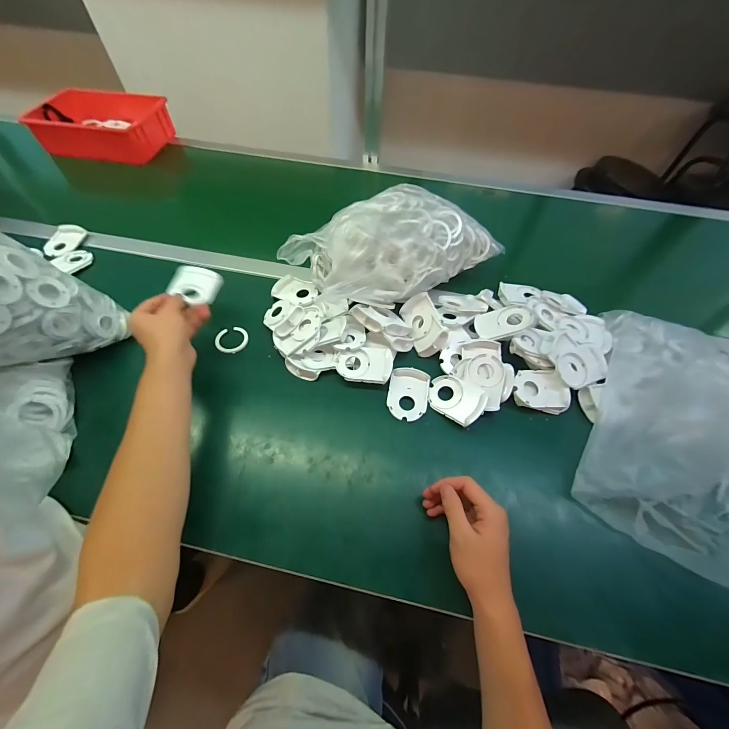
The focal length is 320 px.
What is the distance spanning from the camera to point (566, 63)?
1.570 meters

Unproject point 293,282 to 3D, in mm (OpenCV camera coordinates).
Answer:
(-132, -153, 597)

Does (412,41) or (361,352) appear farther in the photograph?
(412,41)

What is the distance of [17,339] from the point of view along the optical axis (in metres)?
0.404

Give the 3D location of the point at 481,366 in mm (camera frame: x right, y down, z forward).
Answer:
(178, 4, 484)

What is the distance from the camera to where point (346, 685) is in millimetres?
437

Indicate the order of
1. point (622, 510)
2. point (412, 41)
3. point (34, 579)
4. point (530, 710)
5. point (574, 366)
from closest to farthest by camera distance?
point (530, 710) → point (34, 579) → point (622, 510) → point (574, 366) → point (412, 41)

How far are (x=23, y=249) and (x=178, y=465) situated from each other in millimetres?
362

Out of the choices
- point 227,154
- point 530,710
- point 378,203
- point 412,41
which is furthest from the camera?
point 412,41

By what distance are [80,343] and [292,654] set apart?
0.546 meters

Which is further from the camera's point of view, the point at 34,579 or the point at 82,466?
the point at 82,466

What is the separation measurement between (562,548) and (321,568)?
284mm

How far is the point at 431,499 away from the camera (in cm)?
37.9

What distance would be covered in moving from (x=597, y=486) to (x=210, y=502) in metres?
0.479

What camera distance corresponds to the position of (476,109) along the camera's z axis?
1825mm

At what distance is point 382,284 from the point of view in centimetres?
52.8

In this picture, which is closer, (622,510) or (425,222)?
(622,510)

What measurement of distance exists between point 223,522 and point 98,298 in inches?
15.38

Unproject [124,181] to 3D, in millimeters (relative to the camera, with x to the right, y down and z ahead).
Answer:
(-709, -541, 943)

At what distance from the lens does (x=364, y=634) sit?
1.595ft

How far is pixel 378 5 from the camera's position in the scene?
65.0 cm

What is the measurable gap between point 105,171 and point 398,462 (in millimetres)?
1133

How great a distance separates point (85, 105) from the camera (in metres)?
0.939
